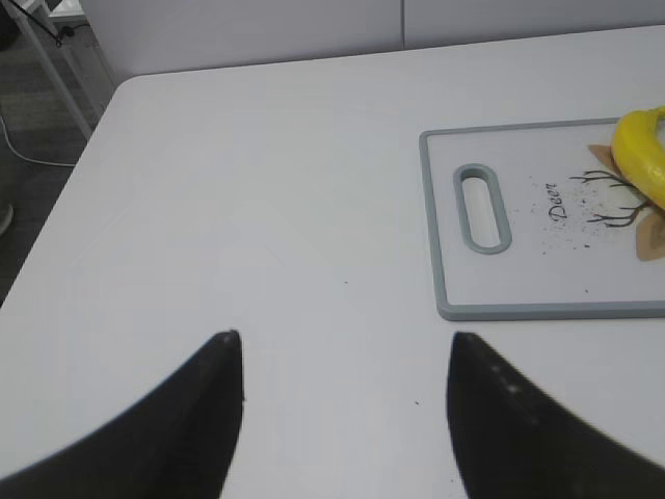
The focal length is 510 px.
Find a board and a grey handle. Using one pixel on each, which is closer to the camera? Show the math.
Board: at (557, 262), depth ~ 41.1 cm
Grey handle: at (474, 171), depth ~ 49.4 cm
Compare the depths: 41.1 < 49.4
Closer: board
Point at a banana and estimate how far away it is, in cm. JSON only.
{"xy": [638, 153], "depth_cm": 42.9}
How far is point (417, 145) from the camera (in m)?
0.533
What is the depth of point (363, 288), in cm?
42.1
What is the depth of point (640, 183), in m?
0.423
